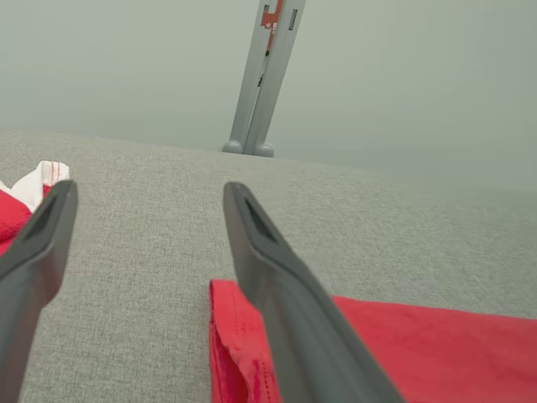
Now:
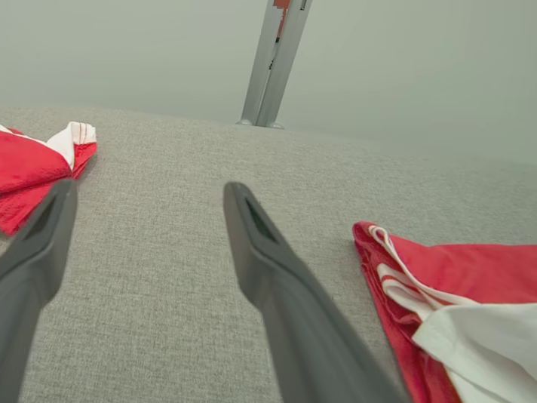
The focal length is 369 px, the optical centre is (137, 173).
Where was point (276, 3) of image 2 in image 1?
[264, 22]
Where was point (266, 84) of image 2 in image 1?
[255, 104]
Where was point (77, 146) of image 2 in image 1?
[48, 188]
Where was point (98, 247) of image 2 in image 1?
[66, 316]
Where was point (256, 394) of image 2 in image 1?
out of view
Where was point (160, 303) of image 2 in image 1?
[135, 391]
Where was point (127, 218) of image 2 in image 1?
[101, 277]
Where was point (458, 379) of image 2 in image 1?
out of view
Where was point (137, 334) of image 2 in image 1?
out of view
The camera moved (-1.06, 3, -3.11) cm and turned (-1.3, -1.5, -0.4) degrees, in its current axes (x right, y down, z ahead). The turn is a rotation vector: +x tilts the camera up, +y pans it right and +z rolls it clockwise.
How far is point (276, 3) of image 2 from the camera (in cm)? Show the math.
Same point in image 1: (264, 22)
Lens distortion: small
With the camera's turn undone = (264, 22) rotated by (1.3, 1.5, 0.4) degrees = (277, 12)
Shift in y = 12 - 3 = 9 px, too small to triangulate
Depth ≈ 66.5 cm
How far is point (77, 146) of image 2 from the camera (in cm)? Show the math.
Same point in image 1: (48, 188)
Lens distortion: small
With the camera's turn undone = (48, 188) rotated by (1.3, 1.5, 0.4) degrees = (58, 179)
Shift in y = 179 - 146 = 33 px
Pixels from centre = 179 - 173 = 6 px
Depth = (focal length * move down - pixels from centre * move ahead) / shift = (369 * 3 - 6 * (-3.11)) / 33 = (1107 - (-18.66)) / 33 = 1125.66 / 33 = 34.1 cm
